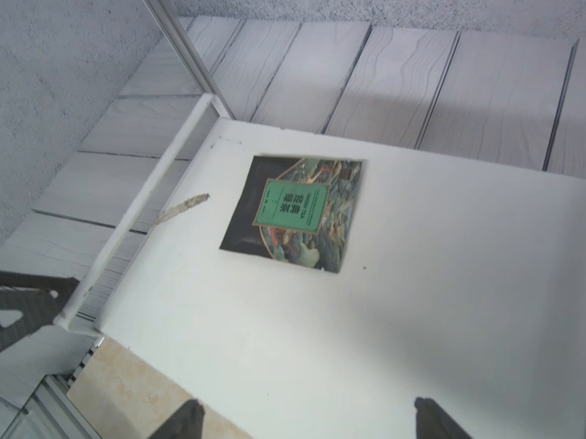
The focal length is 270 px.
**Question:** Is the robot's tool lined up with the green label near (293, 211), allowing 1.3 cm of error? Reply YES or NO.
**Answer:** NO

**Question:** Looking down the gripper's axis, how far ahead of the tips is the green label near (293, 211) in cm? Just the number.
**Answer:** 11.7

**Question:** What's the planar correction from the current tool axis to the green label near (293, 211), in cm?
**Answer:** left 1.3, up 2.7

